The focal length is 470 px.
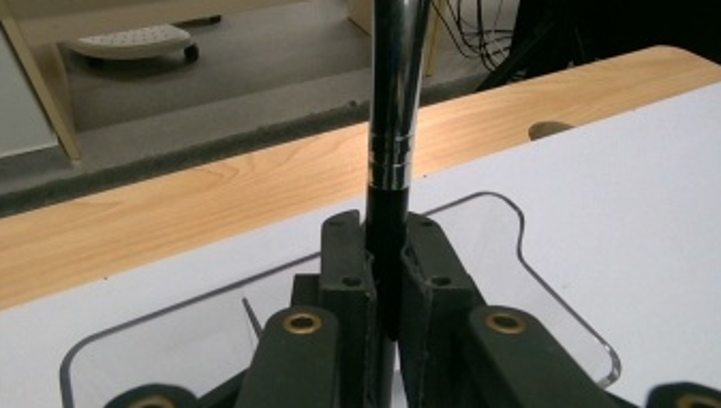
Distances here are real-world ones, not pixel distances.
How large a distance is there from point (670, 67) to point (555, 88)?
144mm

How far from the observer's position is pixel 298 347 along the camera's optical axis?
6.5cm

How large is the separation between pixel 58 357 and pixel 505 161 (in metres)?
0.29

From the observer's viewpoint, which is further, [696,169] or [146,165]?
[146,165]

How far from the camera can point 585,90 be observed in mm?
448

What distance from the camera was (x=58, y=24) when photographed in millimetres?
1035

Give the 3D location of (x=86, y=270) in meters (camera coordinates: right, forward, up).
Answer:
(-0.161, 0.261, -0.039)

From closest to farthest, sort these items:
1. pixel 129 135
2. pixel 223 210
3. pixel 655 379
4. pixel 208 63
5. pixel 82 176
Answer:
pixel 655 379
pixel 223 210
pixel 82 176
pixel 129 135
pixel 208 63

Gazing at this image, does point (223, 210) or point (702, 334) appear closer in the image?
point (702, 334)

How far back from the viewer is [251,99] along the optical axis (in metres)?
1.50

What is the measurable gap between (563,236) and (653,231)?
0.06 m

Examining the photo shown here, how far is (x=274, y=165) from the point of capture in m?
0.34

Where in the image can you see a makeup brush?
[390,129]

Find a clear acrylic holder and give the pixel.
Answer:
(544, 289)

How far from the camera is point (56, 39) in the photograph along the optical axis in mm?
1051

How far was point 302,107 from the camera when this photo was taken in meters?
1.48

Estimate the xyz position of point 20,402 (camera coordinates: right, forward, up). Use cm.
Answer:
(-14.6, 18.5, -8.6)

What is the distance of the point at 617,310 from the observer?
24.3cm

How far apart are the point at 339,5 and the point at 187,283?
2088 mm
